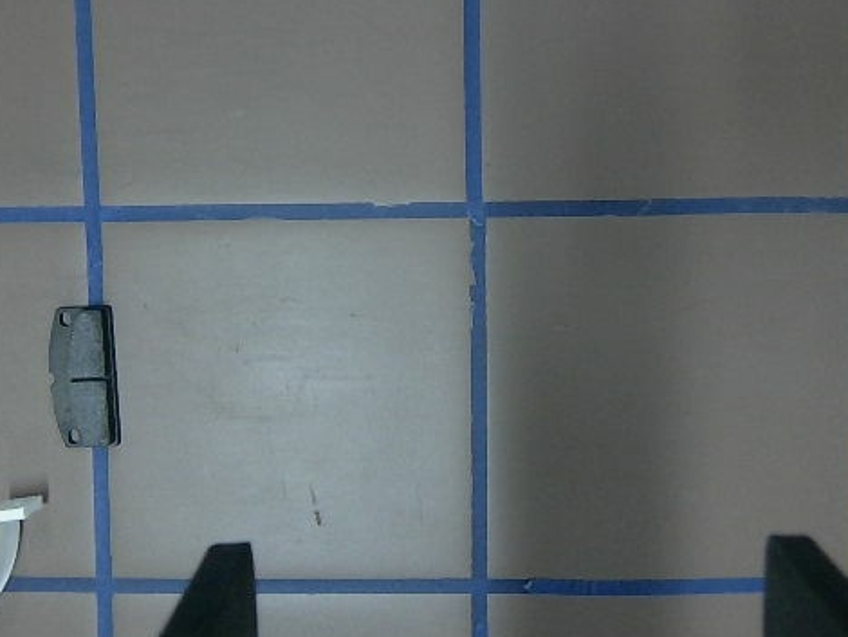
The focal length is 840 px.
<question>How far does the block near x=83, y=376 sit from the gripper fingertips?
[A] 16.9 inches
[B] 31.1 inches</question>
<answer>[A] 16.9 inches</answer>
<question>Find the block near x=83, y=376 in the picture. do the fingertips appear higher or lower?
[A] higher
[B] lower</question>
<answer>[B] lower</answer>
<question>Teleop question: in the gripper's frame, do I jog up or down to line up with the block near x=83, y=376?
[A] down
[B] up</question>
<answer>[A] down</answer>
